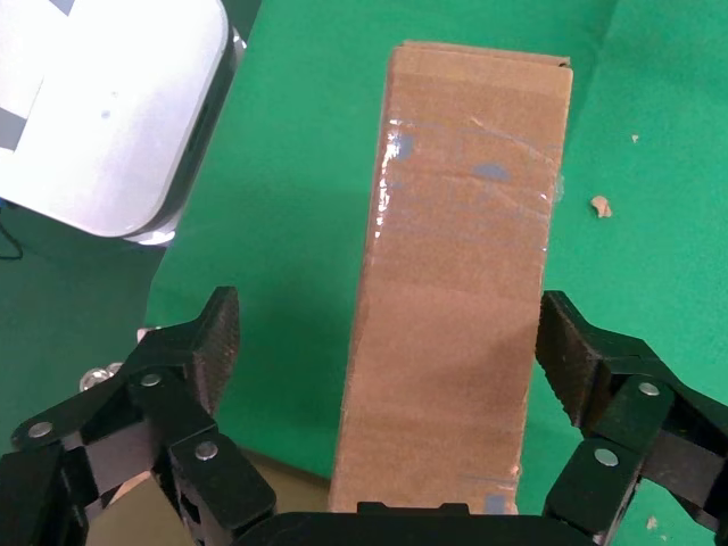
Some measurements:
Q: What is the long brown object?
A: It is a cardboard box.
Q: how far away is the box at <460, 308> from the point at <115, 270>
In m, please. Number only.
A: 1.059
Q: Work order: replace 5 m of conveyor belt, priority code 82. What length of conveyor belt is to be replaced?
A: The work order says to replace 5 m of conveyor belt.
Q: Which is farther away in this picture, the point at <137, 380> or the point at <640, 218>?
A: point at <640, 218>
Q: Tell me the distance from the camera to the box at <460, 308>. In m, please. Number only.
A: 0.131
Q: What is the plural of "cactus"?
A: Cacti or cactuses.
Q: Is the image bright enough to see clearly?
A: Yes, it's well lit.
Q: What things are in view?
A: There is a cardboard box, a green surface, black gripper fingers, a silver-white device with rounded corners, and some small scraps.
